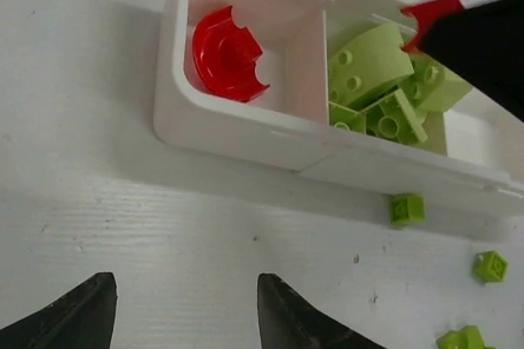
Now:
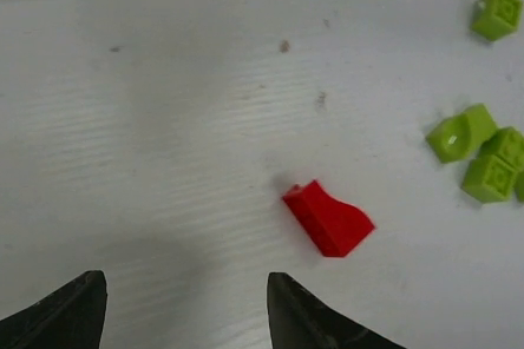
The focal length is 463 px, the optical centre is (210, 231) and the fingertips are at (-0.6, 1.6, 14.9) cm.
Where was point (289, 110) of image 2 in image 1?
[353, 303]
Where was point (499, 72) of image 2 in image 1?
[488, 306]
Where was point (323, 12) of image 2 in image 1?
[383, 241]
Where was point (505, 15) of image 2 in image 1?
[496, 270]
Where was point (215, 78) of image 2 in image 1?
[311, 271]
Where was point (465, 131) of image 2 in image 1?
[464, 344]
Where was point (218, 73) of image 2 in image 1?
[314, 268]
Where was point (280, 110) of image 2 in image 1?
[347, 301]
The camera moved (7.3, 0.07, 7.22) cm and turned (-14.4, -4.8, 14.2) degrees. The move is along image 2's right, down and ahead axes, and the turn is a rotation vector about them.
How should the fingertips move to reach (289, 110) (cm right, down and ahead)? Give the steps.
Same point in image 1: (353, 303)
Lens distortion: small
Without the rotation = (353, 303) rotated by (14.4, 4.8, -14.2) degrees = (396, 144)
Parallax in x = 396 - 289 = 107 px
Pixels from centre = 396 - 210 = 186 px
Depth = (focal length · move right - pixels from centre · move ahead) / parallax = (463 · 7.3 - 186 · 7.22) / 107 = (3379.9 - 1342.92) / 107 = 2036.98 / 107 = 19.0 cm
Right of the camera = (x - centre x) · depth / focal length = (289 - 210) · 19.0 / 463 = 3.2 cm
Down from the camera = (y - centre y) · depth / focal length = (110 - 231) · 19.0 / 463 = -5.0 cm
Offset = (right, down, depth) - fingertips = (3.2, -5.0, 19.0) - (-0.6, 1.6, 14.9) = (3.8, -6.6, 4.1) cm
Between the fingers? no
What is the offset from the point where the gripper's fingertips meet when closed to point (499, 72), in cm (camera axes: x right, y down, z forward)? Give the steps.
Same point in image 1: (488, 306)
Lens distortion: small
Without the rotation = (488, 306) rotated by (14.4, 4.8, -14.2) degrees = (543, 111)
Parallax in x = 543 - 499 = 44 px
Pixels from centre = 543 - 210 = 333 px
Depth = (focal length · move right - pixels from centre · move ahead) / parallax = (463 · 7.3 - 333 · 7.22) / 44 = (3379.9 - 2404.26) / 44 = 975.64 / 44 = 22.2 cm
Right of the camera ≈ 14.0 cm
Down from the camera ≈ -7.8 cm
Offset = (right, down, depth) - fingertips = (14.0, -7.8, 22.2) - (-0.6, 1.6, 14.9) = (14.6, -9.4, 7.3) cm
Between the fingers? no
